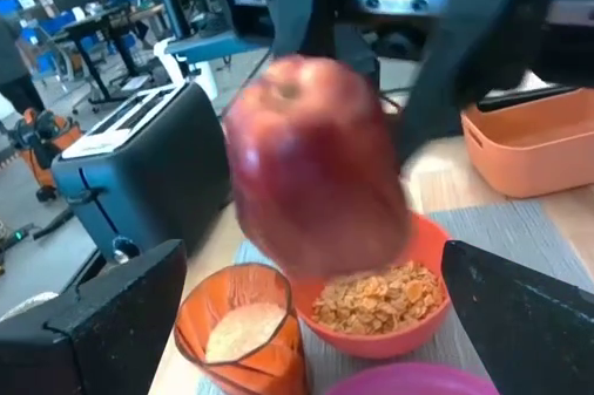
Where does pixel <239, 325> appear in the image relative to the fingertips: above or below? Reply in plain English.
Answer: In the image, pixel <239, 325> is below the fingertips.
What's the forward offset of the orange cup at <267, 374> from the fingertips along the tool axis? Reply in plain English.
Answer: To be level with the orange cup at <267, 374>, the gripper must still advance 10.5 centimetres.
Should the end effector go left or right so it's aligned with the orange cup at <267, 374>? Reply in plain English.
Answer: To line up with the orange cup at <267, 374>, the gripper must shift left.
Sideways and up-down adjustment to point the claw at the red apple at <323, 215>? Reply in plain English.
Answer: You point straight at the red apple at <323, 215> after moving 0.3 centimetres right and 0.8 centimetres up.
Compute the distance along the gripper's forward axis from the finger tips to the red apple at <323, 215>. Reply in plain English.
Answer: Ignoring sideways offset, the red apple at <323, 215> is ahead of the fingertips along the approach axis by 1.0 centimetres.
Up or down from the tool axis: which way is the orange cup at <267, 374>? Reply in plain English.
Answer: In the tool frame, pointing straight at the orange cup at <267, 374> requires the gripper to move down.
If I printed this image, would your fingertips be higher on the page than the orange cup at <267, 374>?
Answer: Yes.
